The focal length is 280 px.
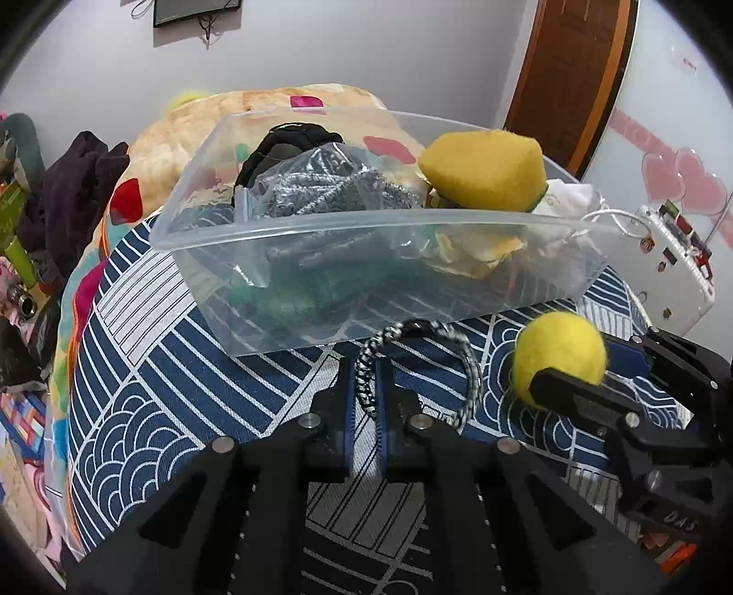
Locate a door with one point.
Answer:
(573,69)

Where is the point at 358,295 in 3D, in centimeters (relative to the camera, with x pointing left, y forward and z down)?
(0.3, 10.9, 0.0)

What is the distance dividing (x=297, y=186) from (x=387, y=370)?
0.270 ft

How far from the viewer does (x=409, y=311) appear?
0.130 m

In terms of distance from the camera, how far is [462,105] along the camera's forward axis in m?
1.570

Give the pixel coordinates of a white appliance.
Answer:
(673, 265)

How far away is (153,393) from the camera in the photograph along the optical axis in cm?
9.9

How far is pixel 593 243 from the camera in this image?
0.423 feet

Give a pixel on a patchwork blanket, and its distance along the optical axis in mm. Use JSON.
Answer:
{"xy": [284, 101], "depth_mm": 526}

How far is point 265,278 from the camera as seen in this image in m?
0.088

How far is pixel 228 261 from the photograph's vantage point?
0.077m

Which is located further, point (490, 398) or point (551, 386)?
point (490, 398)

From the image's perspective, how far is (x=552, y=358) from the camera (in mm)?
100

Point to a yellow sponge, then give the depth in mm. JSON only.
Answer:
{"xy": [485, 169], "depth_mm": 102}

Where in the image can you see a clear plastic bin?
(320, 228)

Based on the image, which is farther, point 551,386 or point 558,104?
point 558,104

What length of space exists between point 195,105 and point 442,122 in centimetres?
62.1

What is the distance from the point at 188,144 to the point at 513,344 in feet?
2.028

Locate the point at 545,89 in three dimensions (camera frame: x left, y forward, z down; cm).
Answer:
(-124.2, 125.5, -143.2)

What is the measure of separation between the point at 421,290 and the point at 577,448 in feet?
0.425

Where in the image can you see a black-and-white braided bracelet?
(467,362)

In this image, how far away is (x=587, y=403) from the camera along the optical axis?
0.078 m

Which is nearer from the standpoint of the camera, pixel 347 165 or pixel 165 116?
pixel 347 165
